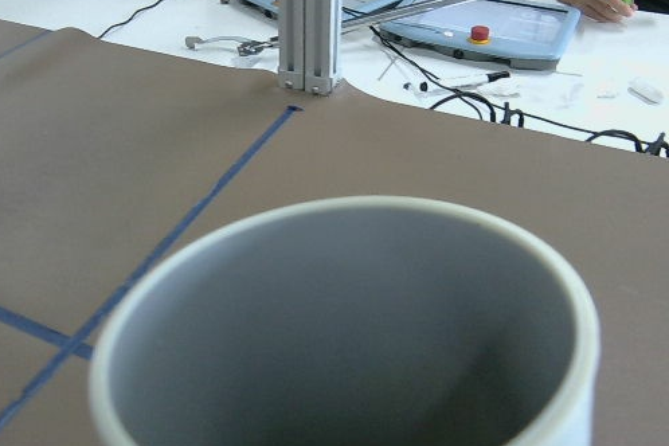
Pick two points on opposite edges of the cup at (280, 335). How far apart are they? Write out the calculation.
Real span ≈ 7.1 cm
Edges: (102, 335), (598, 335)
Span in the image = 598 - 102 = 496 px
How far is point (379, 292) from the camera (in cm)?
11.7
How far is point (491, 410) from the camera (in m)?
0.11
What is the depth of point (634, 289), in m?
0.46
